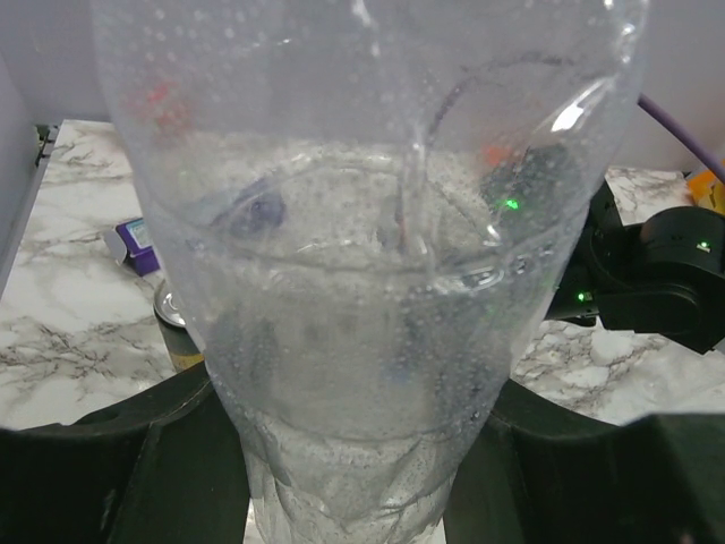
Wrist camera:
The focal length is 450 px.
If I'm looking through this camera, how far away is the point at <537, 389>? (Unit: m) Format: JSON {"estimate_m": 0.529}
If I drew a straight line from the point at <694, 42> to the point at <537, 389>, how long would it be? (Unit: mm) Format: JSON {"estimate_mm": 584}
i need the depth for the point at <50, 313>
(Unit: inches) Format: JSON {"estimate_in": 17.7}
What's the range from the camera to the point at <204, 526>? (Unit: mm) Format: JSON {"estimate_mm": 85}
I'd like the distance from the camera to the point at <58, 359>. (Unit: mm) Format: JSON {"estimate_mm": 425}
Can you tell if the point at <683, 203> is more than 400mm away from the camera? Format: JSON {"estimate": true}
